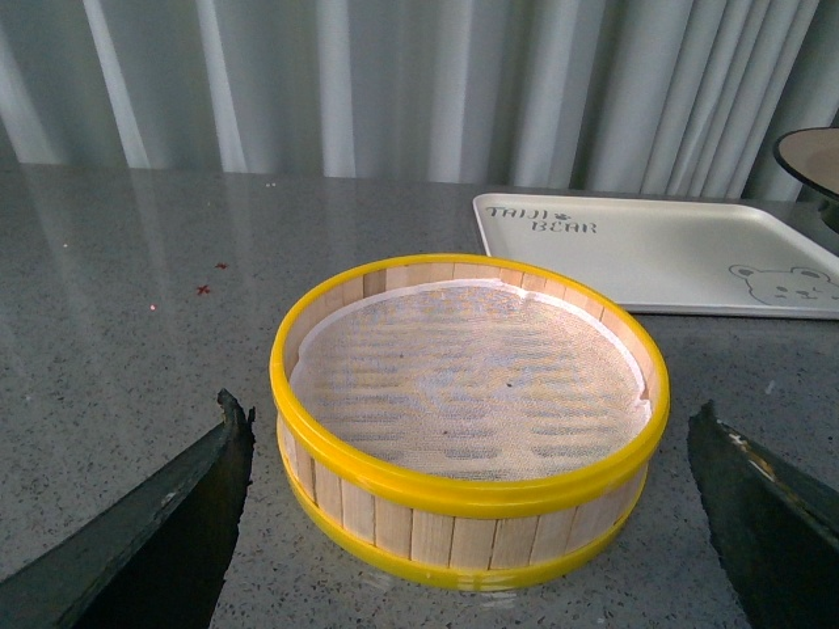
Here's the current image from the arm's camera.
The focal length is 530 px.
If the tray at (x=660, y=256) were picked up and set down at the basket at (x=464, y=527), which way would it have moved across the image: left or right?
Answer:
left
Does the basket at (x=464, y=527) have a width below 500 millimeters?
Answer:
yes
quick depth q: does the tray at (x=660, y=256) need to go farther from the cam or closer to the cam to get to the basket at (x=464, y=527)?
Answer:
closer
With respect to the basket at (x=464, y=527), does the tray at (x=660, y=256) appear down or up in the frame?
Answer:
up
